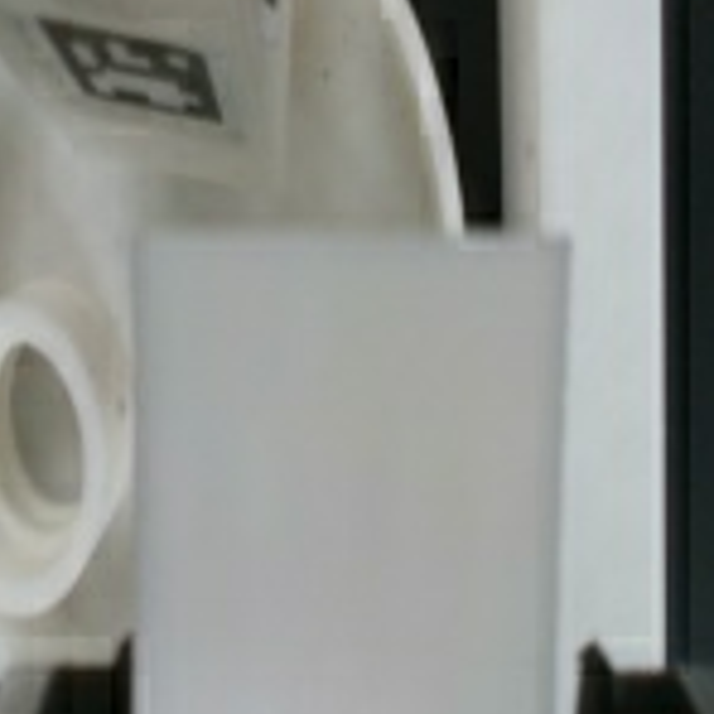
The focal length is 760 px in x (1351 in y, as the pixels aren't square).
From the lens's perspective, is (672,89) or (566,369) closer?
(566,369)

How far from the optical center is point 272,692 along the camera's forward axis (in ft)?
0.239

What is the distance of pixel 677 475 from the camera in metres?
0.168

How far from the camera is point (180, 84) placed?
0.101 meters

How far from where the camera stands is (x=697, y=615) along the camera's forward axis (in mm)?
172

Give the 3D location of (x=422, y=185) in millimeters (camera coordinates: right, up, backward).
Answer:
(13, 19, -151)

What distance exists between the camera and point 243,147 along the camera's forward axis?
0.120m

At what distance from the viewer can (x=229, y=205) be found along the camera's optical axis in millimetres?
156

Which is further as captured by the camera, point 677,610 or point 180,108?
point 677,610

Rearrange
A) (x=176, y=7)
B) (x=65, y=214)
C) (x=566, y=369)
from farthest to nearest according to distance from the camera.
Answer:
(x=65, y=214), (x=566, y=369), (x=176, y=7)

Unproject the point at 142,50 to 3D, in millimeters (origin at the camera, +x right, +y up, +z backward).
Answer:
(-27, 21, -92)

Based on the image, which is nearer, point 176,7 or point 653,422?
point 176,7

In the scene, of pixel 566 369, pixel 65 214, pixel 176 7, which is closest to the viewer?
pixel 176 7

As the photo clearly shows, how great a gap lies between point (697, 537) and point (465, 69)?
0.076 meters

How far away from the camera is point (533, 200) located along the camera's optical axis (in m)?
0.136

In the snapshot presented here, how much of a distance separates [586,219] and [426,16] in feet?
0.144

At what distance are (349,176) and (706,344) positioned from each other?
78mm

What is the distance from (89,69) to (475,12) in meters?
0.085

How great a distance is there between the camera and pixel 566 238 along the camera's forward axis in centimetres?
13.2

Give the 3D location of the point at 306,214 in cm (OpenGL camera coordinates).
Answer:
(-1.0, 1.6, -15.5)

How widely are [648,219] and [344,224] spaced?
56 millimetres

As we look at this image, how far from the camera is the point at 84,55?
9.7 cm

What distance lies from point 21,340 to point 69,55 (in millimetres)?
50
